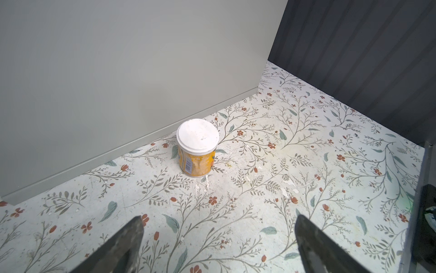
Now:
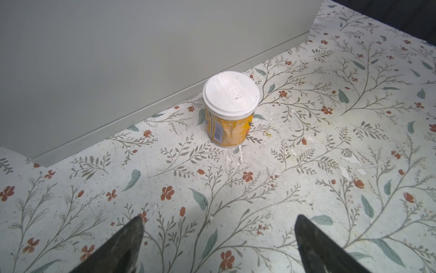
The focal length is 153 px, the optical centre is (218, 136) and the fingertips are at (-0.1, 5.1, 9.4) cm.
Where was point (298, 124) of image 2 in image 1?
[251, 157]
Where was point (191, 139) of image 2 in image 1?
[165, 171]
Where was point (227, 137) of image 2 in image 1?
[195, 169]
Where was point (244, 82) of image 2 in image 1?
[208, 127]
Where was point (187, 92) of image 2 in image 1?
[162, 131]
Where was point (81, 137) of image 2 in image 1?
[58, 174]
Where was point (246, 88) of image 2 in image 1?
[209, 132]
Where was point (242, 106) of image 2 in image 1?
[206, 145]
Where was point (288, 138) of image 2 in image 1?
[244, 167]
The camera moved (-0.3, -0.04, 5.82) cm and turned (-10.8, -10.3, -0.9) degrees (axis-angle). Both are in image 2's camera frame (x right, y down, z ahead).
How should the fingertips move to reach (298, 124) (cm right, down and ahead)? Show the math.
Same point in image 1: (251, 157)
Lens distortion: small
With the camera's turn undone = (251, 157) rotated by (10.8, 10.3, 0.9) degrees = (281, 129)
Disparity in x = 281 − 298 = -17 px
Pixels from centre = 281 − 218 = 63 px
Depth = (focal length × move right − pixels from centre × move ahead) / disparity = (153 × (-0.3) − 63 × 5.82) / (-17) = (-45.9 − 366.66) / (-17) = -412.56 / (-17) = 24.3 cm
Right of the camera = (x − centre x) × depth / focal length = (298 − 218) × 24.3 / 153 = 12.7 cm
Down from the camera = (y − centre y) × depth / focal length = (124 − 136) × 24.3 / 153 = -1.9 cm
From the fingertips = (right, down, depth) − fingertips = (12.7, -1.9, 24.3) − (-0.1, 5.1, 9.4) = (12.8, -7.0, 14.9) cm
Between the fingers? no
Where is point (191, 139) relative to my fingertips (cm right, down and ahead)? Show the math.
Same point in image 1: (165, 171)
Lens distortion: small
With the camera's turn undone = (165, 171) rotated by (10.8, 10.3, 0.9) degrees = (195, 140)
Disparity in x = 195 − 191 = 4 px, too small to triangulate
Estimated depth ≈ 23.0 cm
Right of the camera = (x − centre x) × depth / focal length = (191 − 218) × 23.0 / 153 = -4.1 cm
Down from the camera = (y − centre y) × depth / focal length = (139 − 136) × 23.0 / 153 = 0.5 cm
From the fingertips = (right, down, depth) − fingertips = (-4.1, 0.5, 23.0) − (-0.1, 5.1, 9.4) = (-4.0, -4.6, 13.6) cm
Between the fingers? no
